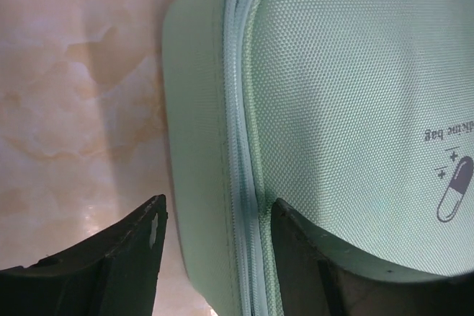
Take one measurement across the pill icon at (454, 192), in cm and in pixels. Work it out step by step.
Physical size ≈ 4.4 cm
Endpoints: (441, 221), (470, 158)
Size in pixels = √((470 - 441)² + (221 - 158)²) = 69 px
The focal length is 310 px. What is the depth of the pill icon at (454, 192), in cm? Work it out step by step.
Distance = focal length · physical size / size in pixels = 310 · 4.4 / 69 = 19.8 cm
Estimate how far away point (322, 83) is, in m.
0.14
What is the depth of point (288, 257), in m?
0.11
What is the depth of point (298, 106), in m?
0.13
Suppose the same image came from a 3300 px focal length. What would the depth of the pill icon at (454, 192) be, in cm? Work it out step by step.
Distance = focal length · physical size / size in pixels = 3300 · 4.4 / 69 = 210.4 cm
